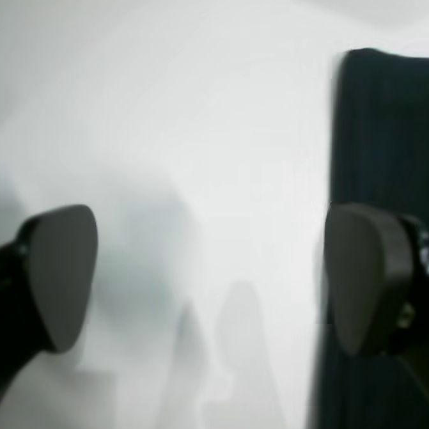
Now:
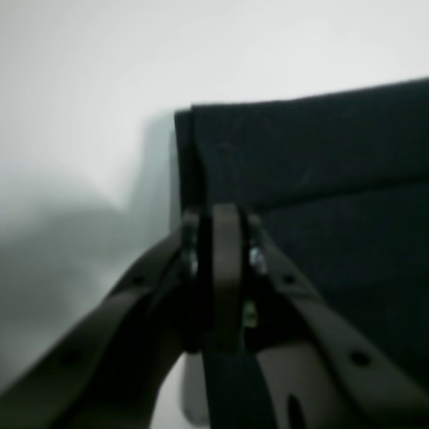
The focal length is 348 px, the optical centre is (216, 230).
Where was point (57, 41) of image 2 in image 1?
[152, 204]
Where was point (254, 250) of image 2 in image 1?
on the gripper
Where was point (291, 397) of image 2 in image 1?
on the gripper
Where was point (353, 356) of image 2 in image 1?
on the gripper
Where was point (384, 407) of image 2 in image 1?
on the gripper
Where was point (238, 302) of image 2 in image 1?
on the gripper
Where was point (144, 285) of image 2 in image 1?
on the gripper
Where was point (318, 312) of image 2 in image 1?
on the gripper
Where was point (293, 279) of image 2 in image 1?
on the gripper
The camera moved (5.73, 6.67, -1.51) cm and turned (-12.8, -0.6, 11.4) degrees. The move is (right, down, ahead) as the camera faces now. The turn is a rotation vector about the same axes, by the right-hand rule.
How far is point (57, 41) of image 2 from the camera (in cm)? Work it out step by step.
In image 1: (152, 204)
Lens distortion: small
With the camera's turn undone = (152, 204) rotated by (12.8, 0.6, -11.4) degrees = (141, 137)
Disparity in y = 137 - 41 = 96 px
Pixels from centre = 137 - 230 = -93 px
Depth = (focal length * move down - pixels from centre * move ahead) / disparity = (348 * 6.67 - (-93) * (-1.51)) / 96 = (2321.16 - 140.43) / 96 = 2180.73 / 96 = 22.7 cm
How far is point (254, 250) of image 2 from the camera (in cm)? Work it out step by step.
In image 1: it moves with the camera, so can't triangulate
Estimated depth ≈ 9.7 cm
